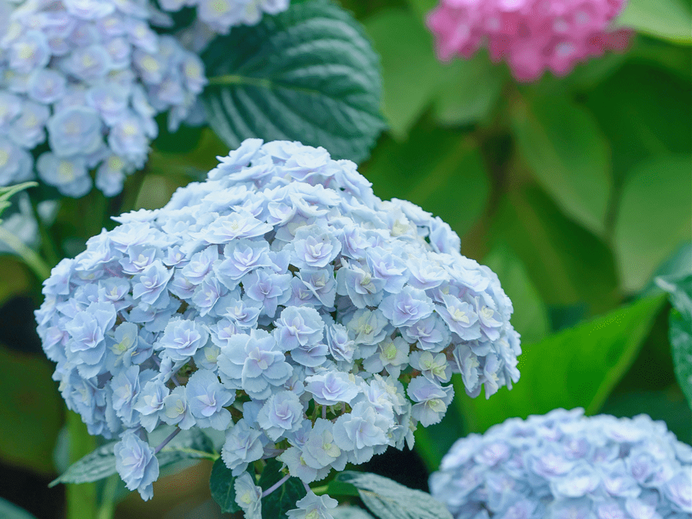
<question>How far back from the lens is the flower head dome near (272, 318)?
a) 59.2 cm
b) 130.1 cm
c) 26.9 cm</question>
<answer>a) 59.2 cm</answer>
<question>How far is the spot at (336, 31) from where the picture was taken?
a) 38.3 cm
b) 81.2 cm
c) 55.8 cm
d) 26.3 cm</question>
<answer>b) 81.2 cm</answer>
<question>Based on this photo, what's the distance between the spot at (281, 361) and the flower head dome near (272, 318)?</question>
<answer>2.0 cm</answer>
